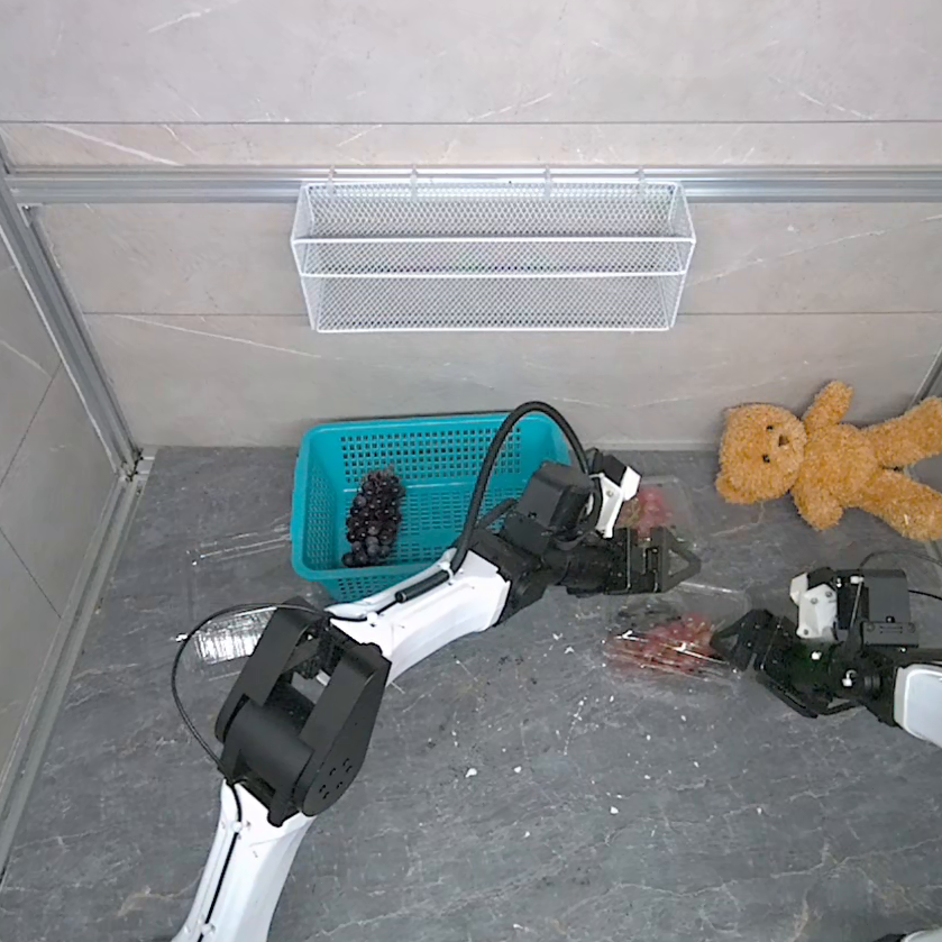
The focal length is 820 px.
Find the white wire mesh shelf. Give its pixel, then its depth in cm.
(367, 267), 90.0 cm
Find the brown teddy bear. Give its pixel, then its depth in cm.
(821, 456), 112.7 cm
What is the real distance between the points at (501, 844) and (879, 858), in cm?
39.7
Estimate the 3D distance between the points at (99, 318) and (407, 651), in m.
0.758
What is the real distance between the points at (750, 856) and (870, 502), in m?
0.516
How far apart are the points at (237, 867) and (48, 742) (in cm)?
48.4
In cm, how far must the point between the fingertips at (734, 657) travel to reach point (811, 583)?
12.3
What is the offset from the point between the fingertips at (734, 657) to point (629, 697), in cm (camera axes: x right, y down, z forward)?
-11.5, 5.5, 3.7
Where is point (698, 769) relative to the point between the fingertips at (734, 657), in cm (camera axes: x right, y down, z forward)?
-4.7, 12.3, -1.9
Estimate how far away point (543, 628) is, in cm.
104.1
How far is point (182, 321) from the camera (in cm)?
109.3
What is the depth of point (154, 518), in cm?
115.8
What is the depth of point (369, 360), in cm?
113.5
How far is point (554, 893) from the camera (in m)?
0.837
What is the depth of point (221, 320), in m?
1.095
